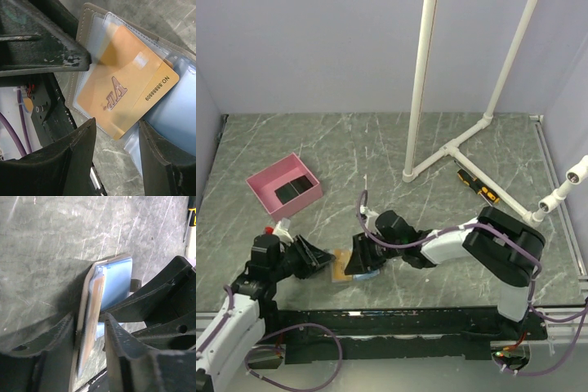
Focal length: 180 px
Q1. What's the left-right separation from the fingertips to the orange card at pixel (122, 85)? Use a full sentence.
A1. Laterally, the orange card at pixel (122, 85) lies away from the gripper tips by 0.2 inches to the right.

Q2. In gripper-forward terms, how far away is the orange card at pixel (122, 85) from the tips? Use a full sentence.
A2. Along the gripper's pointing direction, the orange card at pixel (122, 85) lies ahead of the fingertips by 0.6 inches.

